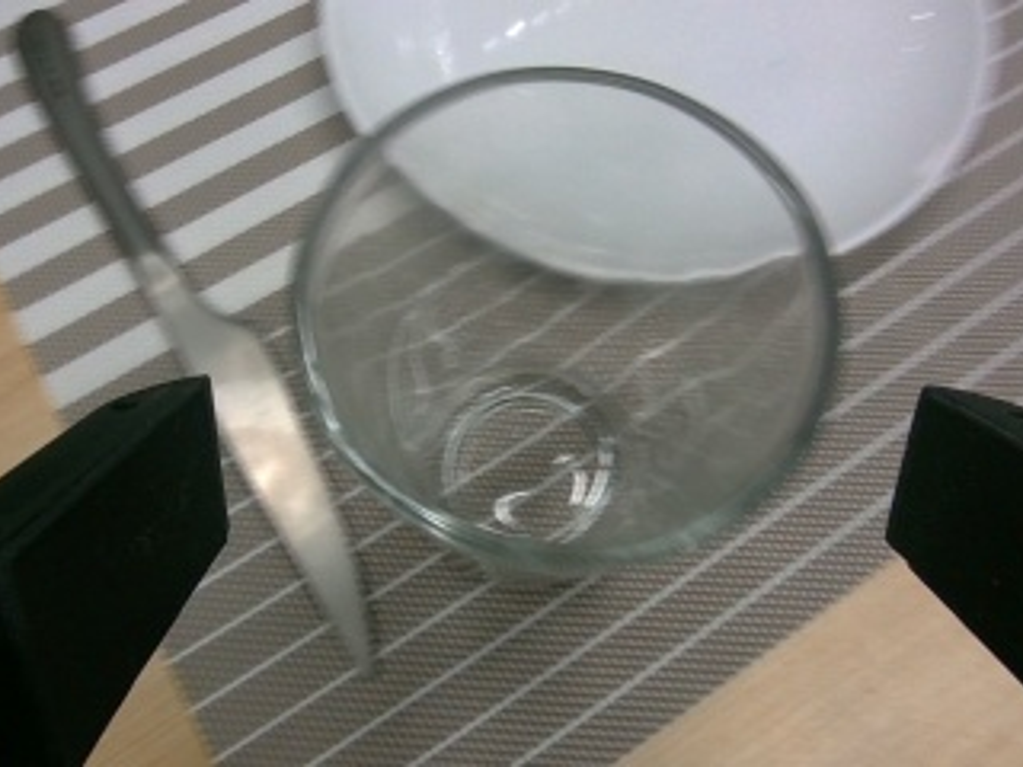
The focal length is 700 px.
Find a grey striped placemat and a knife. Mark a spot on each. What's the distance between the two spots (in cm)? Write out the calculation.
Grey striped placemat: at (1008, 295), depth ~ 19.5 cm
Knife: at (215, 346), depth ~ 19.0 cm
Difference in the image plane ~ 22.3 cm
Depth difference = 19.5 - 19.0 = 0.5 cm
Total distance = sqrt(difference in the image plane**2 + depth difference**2) = sqrt(22.3**2 + 0.5**2) = 22.3 cm
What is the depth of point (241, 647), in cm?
17.0
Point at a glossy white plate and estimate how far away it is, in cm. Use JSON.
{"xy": [848, 78], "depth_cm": 20.9}
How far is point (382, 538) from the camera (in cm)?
17.7
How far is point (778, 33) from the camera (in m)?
0.216
